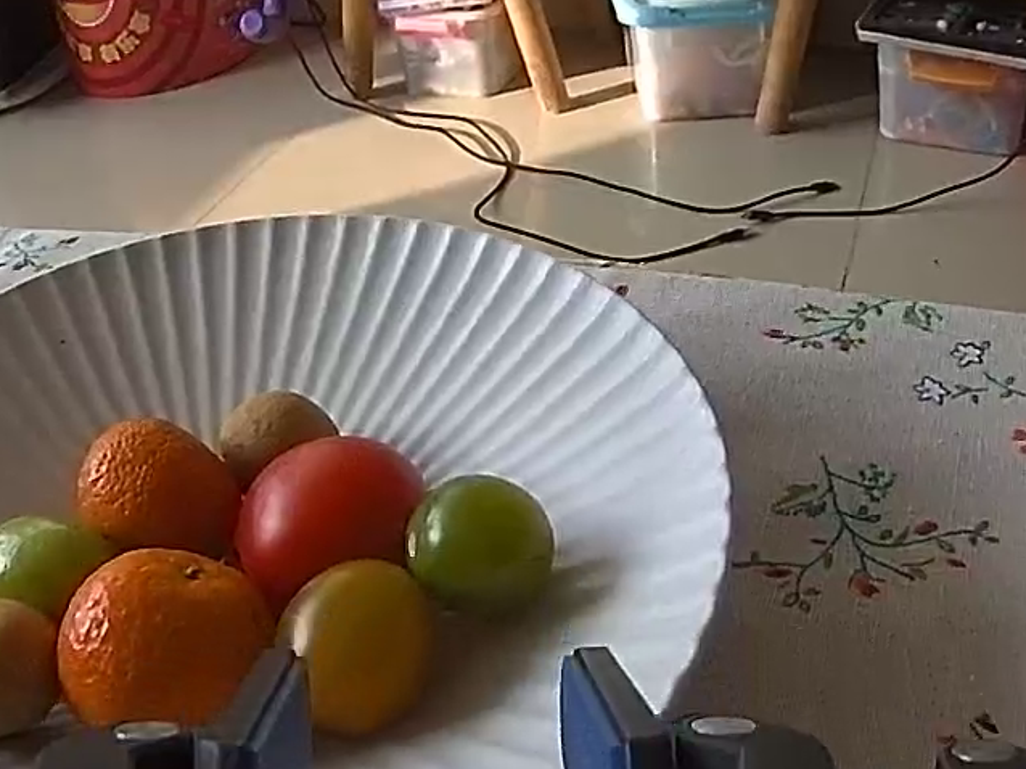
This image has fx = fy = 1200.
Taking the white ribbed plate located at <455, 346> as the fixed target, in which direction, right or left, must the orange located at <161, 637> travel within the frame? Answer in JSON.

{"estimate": "right"}

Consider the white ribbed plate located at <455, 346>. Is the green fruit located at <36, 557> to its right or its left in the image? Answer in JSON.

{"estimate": "left"}

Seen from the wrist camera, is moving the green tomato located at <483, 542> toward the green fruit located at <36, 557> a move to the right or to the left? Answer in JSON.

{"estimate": "left"}

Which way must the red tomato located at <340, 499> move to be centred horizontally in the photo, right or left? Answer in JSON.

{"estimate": "right"}

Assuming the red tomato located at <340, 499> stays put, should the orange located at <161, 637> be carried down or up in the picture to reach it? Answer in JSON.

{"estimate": "up"}

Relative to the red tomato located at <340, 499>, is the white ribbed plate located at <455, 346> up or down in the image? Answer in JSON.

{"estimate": "up"}

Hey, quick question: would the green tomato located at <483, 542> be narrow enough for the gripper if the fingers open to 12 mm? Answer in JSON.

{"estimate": false}

